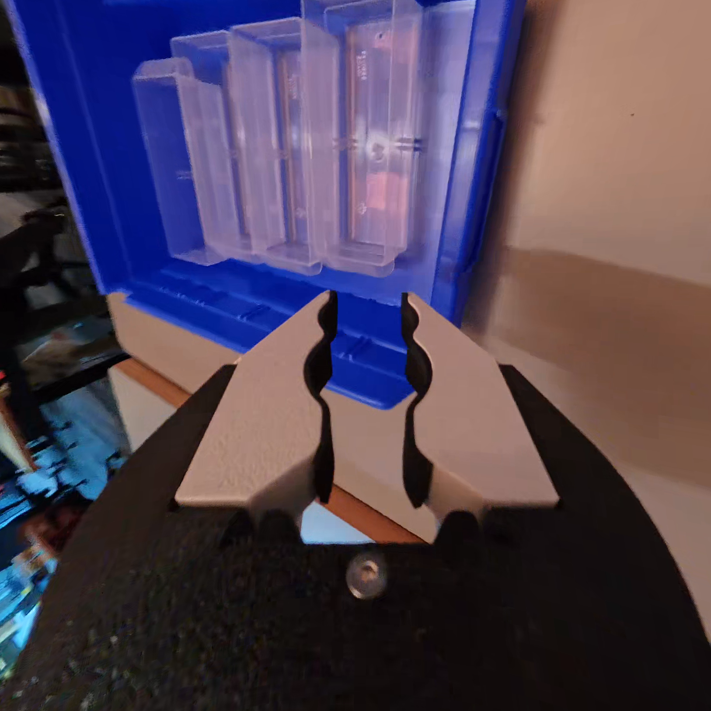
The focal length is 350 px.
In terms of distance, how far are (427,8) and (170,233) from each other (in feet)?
0.881

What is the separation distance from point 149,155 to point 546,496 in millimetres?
367

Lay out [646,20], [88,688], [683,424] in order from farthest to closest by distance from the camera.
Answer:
[683,424] > [646,20] > [88,688]

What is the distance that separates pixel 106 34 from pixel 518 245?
32.5 cm

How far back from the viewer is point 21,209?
7.393 feet

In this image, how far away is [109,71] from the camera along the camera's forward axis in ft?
0.844

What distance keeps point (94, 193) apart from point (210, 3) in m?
0.163

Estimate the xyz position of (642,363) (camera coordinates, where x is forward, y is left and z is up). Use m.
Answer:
(0.206, -0.174, -0.004)

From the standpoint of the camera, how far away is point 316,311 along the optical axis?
119 mm

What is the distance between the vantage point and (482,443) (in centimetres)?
7.4

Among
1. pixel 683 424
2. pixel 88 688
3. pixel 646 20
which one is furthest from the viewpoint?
pixel 683 424

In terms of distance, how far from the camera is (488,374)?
0.091 meters

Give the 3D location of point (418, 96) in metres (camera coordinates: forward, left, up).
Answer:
(0.203, -0.039, 0.158)

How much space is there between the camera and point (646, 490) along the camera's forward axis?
0.239m

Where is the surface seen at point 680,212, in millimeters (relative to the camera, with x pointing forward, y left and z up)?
(166, -165, 72)

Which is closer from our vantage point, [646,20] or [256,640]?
[256,640]

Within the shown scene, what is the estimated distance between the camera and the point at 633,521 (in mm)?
60

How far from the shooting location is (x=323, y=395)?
37.8 cm

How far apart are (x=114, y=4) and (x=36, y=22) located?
1.96 inches

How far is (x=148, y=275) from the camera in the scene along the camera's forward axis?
1.087 feet

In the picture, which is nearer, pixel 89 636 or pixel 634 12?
pixel 89 636

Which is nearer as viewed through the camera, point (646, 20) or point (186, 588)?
point (186, 588)

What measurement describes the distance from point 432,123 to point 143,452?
0.228 m
